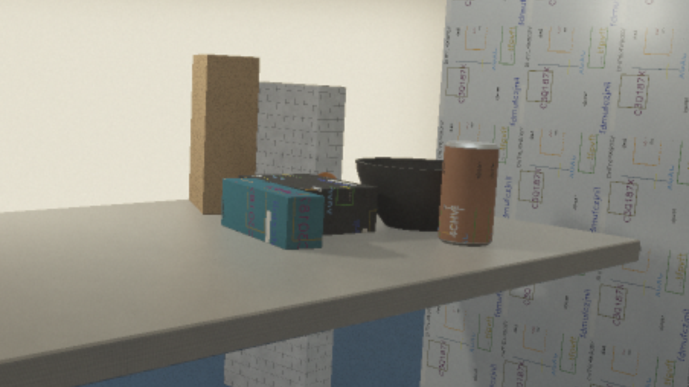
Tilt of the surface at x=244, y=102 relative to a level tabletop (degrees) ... 90
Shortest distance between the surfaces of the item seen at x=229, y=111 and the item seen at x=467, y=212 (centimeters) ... 27.0
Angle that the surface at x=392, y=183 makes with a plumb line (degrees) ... 20
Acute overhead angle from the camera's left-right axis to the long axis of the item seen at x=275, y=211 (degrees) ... 59
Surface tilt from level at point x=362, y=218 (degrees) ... 90
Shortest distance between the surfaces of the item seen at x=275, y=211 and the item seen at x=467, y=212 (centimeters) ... 16.5
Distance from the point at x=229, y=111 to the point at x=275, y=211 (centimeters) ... 25.3
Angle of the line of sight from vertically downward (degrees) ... 83
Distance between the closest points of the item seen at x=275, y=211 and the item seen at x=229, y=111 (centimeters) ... 8.0
